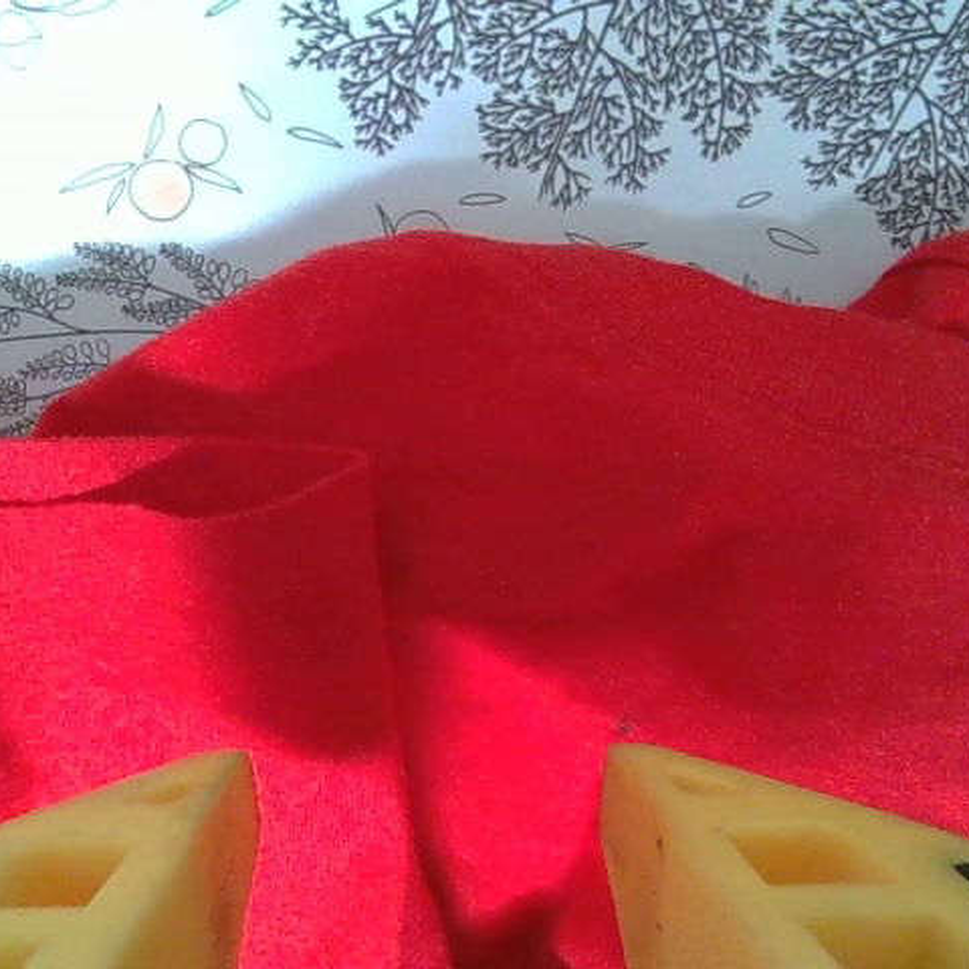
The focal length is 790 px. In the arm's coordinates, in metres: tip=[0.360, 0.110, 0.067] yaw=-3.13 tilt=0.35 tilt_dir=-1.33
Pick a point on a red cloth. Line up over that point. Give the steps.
Red cloth: pixel (451, 515)
Where the gripper would land: (441, 705)
Gap right in the image ≈ 0.002 m
Gap up in the image ≈ 0.028 m
Image right, in the arm's axes = (cos(yaw), sin(yaw)) = (cos(-3.13), sin(-3.13)) = (-1.000, -0.012)
Image up, in the arm's axes = (-sin(yaw), cos(yaw)) = (0.012, -1.000)
Move = gap right × image right + gap up × image up = 0.002 × (-1.000, -0.012) + 0.028 × (0.012, -1.000) = (-0.002, -0.028) m
Goal = tip + move = (0.360, 0.110) + (-0.002, -0.028) = (0.358, 0.082) m
Length of the move = √((-0.002)² + (-0.028)²) = 0.028 m
Already lined up (within 0.02 m)? 0.028 ≥ 0.02, so no
